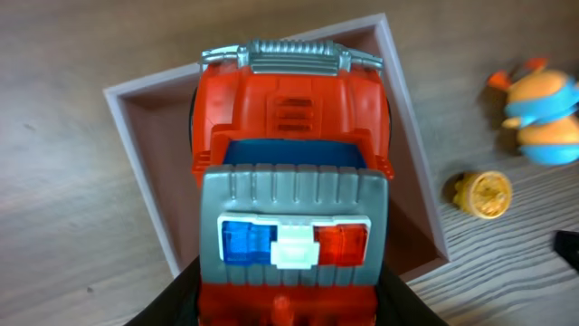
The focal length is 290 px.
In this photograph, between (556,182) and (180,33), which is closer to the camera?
(180,33)

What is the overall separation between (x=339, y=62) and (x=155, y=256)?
26.6 centimetres

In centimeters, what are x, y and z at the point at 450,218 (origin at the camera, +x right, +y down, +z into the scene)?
(17.9, 6.1, 32.8)

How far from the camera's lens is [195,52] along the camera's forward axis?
0.913 ft

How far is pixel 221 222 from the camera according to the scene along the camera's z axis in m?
0.064

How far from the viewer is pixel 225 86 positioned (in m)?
0.081

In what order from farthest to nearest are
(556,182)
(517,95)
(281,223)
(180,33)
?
(556,182) → (517,95) → (180,33) → (281,223)

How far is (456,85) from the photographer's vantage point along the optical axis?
325 millimetres

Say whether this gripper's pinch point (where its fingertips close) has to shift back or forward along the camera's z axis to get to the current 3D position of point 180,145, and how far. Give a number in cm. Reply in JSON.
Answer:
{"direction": "forward", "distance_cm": 18.0}

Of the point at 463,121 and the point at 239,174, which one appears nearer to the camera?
the point at 239,174

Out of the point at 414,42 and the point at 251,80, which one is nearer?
the point at 251,80

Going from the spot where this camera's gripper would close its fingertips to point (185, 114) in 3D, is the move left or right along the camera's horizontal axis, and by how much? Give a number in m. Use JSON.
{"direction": "left", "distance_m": 0.098}

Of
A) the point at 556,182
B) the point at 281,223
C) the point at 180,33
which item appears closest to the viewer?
the point at 281,223

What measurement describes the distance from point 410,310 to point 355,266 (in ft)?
0.048

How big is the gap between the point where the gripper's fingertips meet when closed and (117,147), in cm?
24.0

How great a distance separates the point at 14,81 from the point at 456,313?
50.1 centimetres

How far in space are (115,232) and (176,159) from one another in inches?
3.44

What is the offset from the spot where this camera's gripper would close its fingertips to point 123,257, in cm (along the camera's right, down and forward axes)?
(-15.4, 5.3, 17.6)

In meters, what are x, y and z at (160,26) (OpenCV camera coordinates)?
(-0.121, -0.128, 0.273)

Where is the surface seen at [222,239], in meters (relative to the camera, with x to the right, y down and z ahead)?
(-0.015, 0.017, 0.066)

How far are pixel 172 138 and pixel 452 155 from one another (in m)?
0.297

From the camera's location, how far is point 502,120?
336 millimetres

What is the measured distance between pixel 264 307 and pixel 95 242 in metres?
0.265

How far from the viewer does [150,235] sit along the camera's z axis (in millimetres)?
275

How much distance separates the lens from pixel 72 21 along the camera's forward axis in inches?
10.24

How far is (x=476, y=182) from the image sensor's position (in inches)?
11.98

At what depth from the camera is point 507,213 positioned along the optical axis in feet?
1.114
